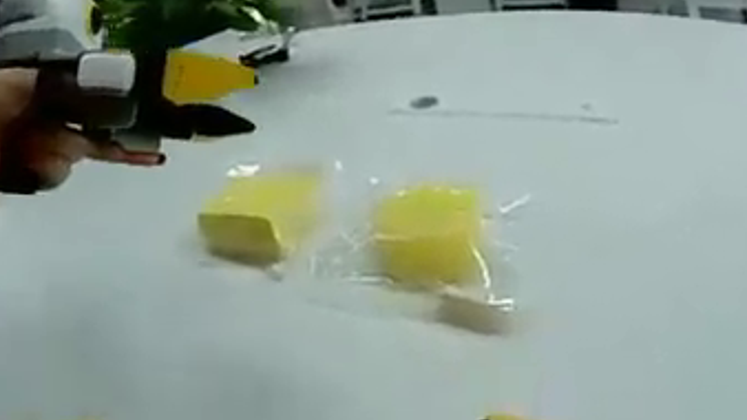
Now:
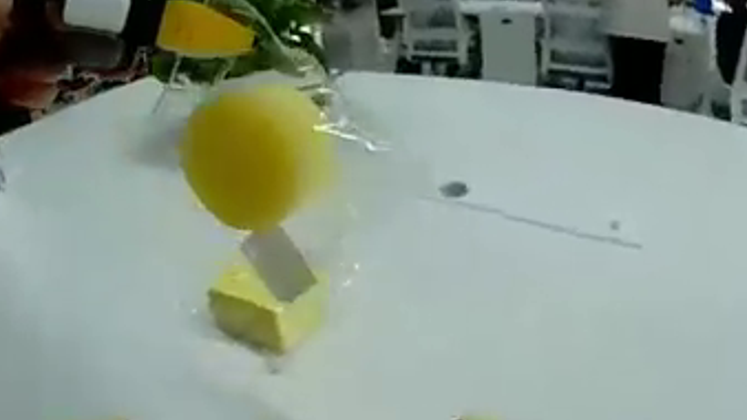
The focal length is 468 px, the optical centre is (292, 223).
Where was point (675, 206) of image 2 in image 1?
[643, 86]
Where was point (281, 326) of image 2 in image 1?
[277, 232]
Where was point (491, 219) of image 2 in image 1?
[465, 121]
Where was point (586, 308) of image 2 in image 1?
[573, 174]
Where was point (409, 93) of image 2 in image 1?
[369, 35]
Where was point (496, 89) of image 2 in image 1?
[453, 19]
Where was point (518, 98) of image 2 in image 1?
[476, 22]
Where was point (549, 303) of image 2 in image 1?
[536, 176]
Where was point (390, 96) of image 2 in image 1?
[350, 40]
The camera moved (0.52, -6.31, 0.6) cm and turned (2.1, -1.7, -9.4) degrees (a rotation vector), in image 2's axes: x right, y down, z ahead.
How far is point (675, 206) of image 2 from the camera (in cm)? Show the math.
Match in image 1: (643, 86)
Lens distortion: too large to triangulate
Estimated depth ≈ 44.9 cm
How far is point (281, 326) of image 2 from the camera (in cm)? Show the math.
Match in image 1: (277, 232)
Lens distortion: small
With the camera's turn undone = (277, 232) rotated by (-2.1, 1.7, 9.4) degrees = (288, 248)
Disparity in y = 248 - 326 = -78 px
Pixels from centre = 248 - 223 = 25 px
Depth = (focal length · move down - pixels from centre · move ahead) / disparity = (468 · (-6.31) - 25 · 0.6) / (-78) = (-2953.08 - 15) / (-78) = -2968.08 / (-78) = 38.1 cm
